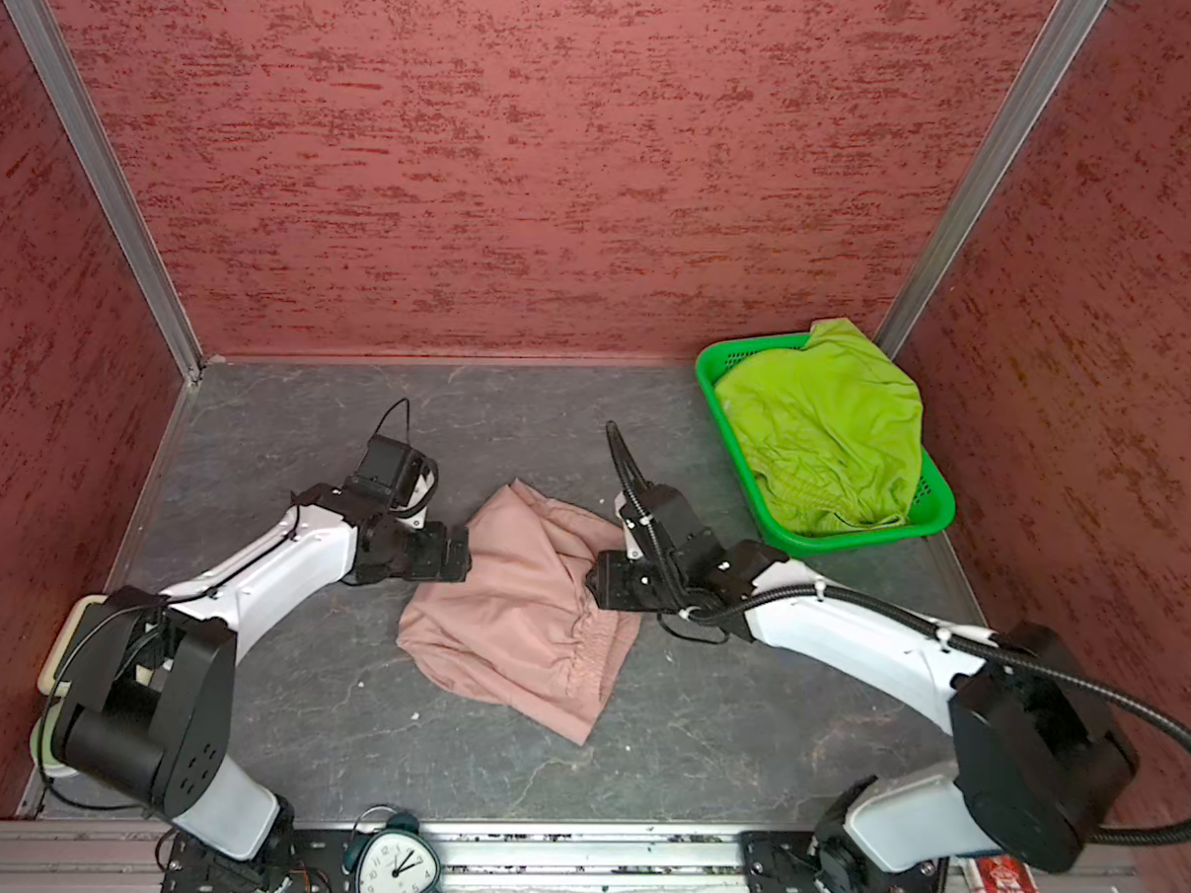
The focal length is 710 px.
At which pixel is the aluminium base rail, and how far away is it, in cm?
(70, 869), 76.8 cm
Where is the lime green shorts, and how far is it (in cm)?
(828, 430), 108.9 cm
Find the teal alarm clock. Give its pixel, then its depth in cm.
(396, 870), 71.7 cm
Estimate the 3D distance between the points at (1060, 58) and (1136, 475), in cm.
50.2
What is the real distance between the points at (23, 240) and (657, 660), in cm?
92.1
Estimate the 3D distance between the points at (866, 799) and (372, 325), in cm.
93.8
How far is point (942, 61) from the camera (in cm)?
88.0
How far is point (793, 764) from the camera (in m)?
0.834
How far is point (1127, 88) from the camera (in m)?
0.774
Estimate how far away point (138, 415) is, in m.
1.114
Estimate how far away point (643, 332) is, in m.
1.220
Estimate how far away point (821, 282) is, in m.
1.144
